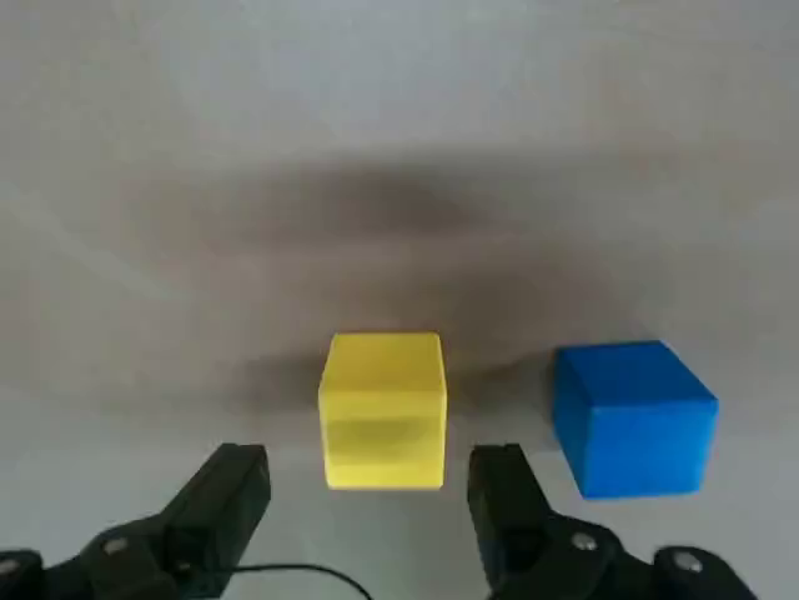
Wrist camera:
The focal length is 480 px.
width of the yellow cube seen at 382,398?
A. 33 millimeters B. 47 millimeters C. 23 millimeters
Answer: B
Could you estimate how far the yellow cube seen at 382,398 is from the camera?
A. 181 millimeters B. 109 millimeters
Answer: A
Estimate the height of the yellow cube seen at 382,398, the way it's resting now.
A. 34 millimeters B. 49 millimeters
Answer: B
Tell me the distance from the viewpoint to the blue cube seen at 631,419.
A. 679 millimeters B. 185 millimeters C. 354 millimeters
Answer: B
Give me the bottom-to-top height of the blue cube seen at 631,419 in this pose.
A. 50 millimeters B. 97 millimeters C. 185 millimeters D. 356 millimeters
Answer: A
